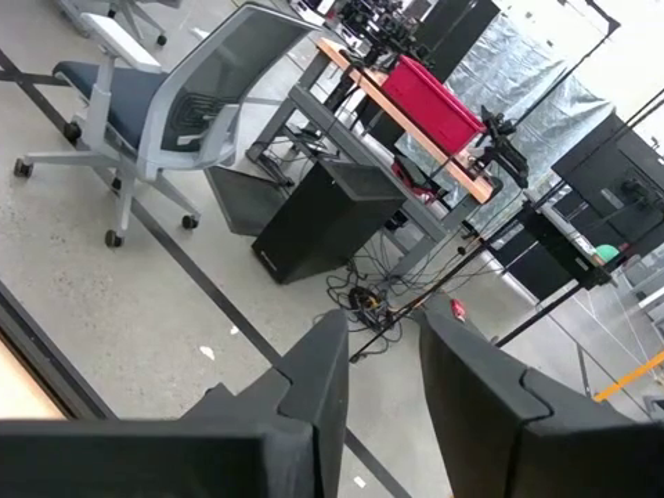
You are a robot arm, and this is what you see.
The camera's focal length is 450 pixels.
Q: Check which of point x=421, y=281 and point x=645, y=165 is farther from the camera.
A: Point x=421, y=281
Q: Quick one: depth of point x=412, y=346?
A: 2.49 meters
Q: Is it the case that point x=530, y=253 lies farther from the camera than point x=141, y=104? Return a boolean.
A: True
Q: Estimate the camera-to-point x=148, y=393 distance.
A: 1.31 meters
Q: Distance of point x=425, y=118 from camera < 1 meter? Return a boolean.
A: False
